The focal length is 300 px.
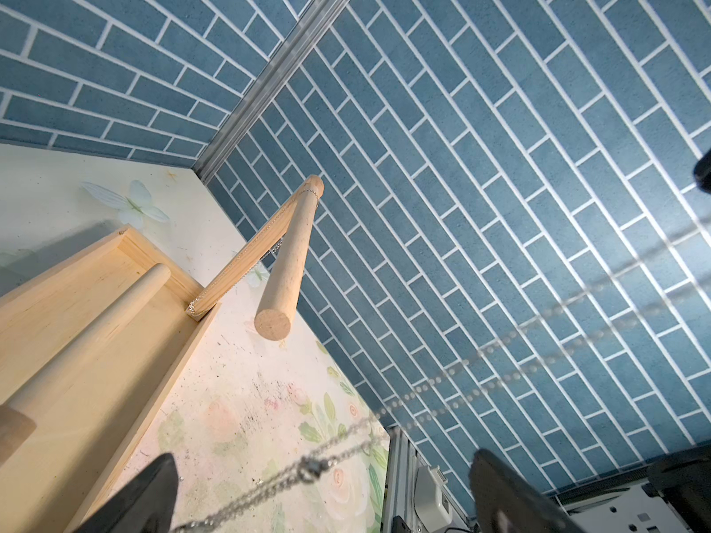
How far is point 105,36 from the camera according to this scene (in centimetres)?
34.3

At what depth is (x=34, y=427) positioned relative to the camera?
0.112 m

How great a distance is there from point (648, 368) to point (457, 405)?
0.337 metres

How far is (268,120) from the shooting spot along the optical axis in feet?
2.109

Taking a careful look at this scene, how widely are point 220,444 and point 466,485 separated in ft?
2.142

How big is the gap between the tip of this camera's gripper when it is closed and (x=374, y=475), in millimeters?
538

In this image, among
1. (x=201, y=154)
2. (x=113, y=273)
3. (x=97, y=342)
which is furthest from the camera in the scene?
(x=201, y=154)

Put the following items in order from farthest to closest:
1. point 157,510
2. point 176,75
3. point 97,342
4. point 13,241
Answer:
point 176,75
point 13,241
point 97,342
point 157,510

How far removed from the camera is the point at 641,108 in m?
0.524

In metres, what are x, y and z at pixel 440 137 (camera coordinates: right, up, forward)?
(0.153, 0.222, 0.588)

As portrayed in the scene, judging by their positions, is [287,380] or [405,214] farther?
[405,214]

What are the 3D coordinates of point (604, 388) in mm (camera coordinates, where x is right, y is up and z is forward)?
(476, -222, 617)

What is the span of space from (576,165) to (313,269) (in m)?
0.512

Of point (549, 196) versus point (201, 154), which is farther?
point (201, 154)

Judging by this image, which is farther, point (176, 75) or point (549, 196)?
point (549, 196)

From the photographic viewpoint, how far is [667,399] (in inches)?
23.57

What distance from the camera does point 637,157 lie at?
0.537m

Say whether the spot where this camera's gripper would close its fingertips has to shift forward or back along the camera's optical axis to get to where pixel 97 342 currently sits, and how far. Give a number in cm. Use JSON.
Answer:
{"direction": "forward", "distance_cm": 6.1}

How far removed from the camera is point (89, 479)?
0.215 meters

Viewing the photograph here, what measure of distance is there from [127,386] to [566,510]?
83.7cm

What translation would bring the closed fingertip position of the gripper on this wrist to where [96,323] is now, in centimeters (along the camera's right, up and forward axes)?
(-14.2, 2.5, 6.6)

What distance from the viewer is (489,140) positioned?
0.573 m

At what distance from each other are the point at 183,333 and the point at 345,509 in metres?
0.339

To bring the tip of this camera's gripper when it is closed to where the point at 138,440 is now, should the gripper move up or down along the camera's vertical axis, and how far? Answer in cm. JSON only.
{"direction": "down", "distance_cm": 8.5}

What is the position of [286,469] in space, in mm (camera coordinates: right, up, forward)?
(-94, -259, 383)

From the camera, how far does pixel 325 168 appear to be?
0.641 m

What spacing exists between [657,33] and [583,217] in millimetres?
249
